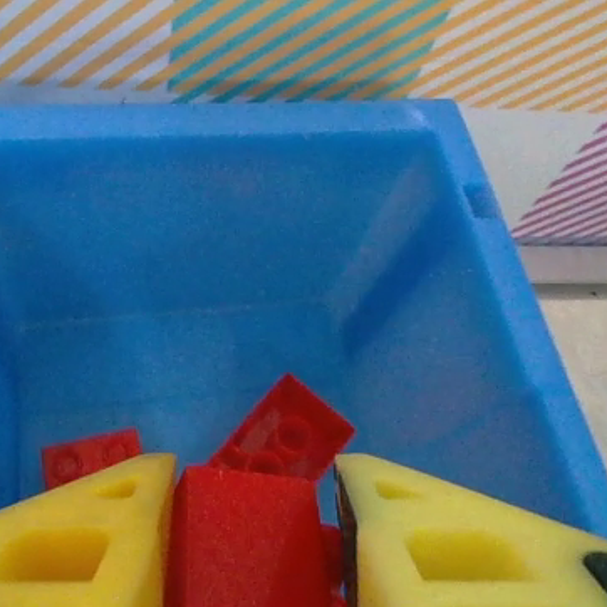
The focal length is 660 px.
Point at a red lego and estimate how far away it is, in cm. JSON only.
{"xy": [292, 435], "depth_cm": 22.3}
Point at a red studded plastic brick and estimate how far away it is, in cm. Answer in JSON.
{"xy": [247, 569], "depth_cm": 8.0}
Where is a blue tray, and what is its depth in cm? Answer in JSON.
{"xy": [113, 267], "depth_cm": 21.3}
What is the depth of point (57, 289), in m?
0.218
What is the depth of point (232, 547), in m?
0.081
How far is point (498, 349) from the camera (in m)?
0.164
